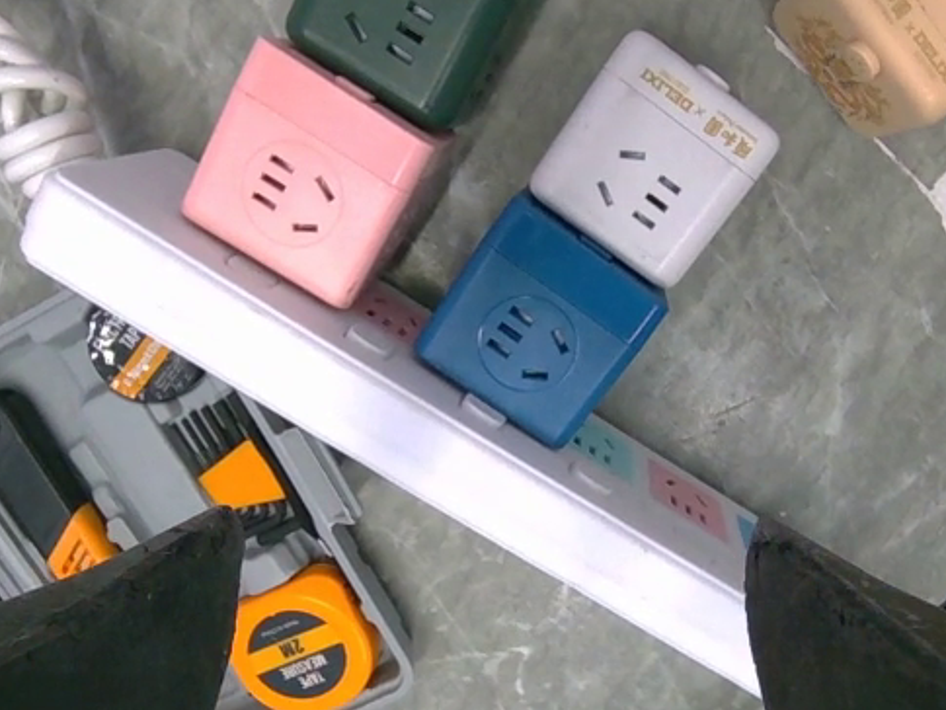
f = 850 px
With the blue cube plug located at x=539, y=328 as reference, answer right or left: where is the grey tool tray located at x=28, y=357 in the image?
left

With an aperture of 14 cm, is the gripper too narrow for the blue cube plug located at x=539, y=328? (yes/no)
no

